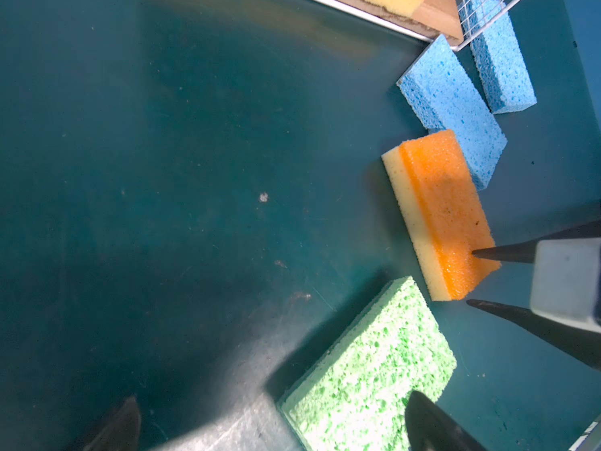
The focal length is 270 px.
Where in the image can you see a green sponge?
(367, 380)

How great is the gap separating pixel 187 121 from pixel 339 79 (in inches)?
4.86

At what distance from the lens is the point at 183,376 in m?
0.12

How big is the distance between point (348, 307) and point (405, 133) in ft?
0.49

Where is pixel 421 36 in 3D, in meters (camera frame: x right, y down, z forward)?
(0.108, -0.158, 0.273)

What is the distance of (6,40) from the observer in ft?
0.37

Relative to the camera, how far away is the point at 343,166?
0.20 meters

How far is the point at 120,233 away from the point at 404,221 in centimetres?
19.4

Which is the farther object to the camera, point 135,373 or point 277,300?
point 277,300

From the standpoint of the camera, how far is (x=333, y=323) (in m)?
0.17

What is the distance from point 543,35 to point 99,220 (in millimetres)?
586

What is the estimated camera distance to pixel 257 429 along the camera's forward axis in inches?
5.21

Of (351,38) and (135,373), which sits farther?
(351,38)

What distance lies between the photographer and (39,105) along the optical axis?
0.373 feet

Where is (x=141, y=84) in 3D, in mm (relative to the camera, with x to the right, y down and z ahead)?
(-84, -68, 139)

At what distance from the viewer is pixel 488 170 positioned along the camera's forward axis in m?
0.27

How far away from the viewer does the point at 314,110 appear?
7.73 inches

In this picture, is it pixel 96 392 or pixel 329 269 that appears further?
pixel 329 269
